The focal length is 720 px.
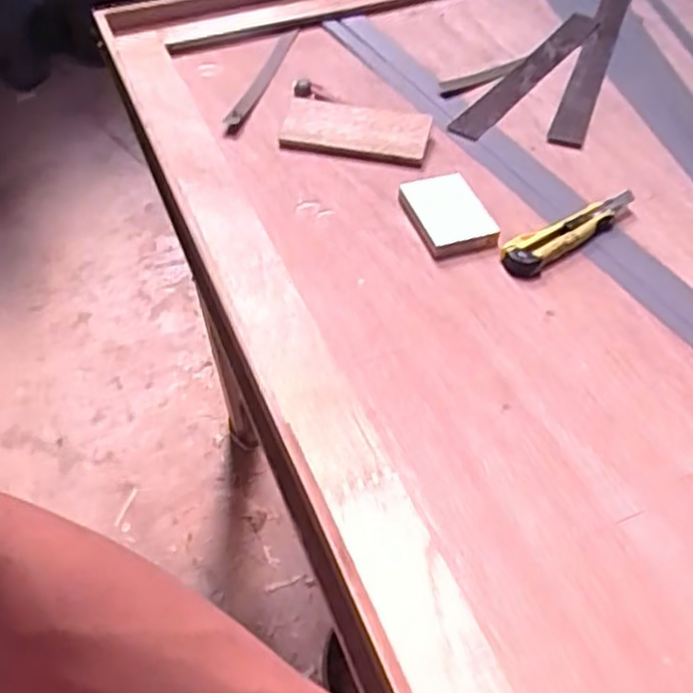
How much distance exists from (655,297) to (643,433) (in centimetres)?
18.6

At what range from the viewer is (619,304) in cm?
74.7

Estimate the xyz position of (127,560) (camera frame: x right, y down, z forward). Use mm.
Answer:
(-101, 99, 335)

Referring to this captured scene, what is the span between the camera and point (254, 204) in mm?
855

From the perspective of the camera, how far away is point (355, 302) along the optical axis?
753mm

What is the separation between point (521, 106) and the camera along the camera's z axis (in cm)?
100.3

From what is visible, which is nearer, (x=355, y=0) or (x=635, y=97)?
(x=635, y=97)

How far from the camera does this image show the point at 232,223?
2.672ft

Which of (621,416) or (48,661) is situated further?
(621,416)

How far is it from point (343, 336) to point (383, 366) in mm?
55

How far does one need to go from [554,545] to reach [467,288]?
0.948 feet

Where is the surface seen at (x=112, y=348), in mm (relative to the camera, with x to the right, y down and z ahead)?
(-580, 6, 1790)

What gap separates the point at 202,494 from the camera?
1572mm

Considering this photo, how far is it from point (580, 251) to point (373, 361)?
279 millimetres

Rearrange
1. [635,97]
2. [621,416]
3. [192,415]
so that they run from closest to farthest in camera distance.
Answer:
[621,416]
[635,97]
[192,415]

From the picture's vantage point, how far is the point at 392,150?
36.42 inches

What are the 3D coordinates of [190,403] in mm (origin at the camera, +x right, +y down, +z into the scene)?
(-365, 134, 1698)

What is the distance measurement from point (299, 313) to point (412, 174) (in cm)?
27.0

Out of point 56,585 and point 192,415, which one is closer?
point 56,585

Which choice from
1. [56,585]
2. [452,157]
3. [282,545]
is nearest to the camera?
[56,585]

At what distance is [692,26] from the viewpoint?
45.61 inches

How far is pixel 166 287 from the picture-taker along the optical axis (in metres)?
1.982

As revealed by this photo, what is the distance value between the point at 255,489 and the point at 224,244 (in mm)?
858
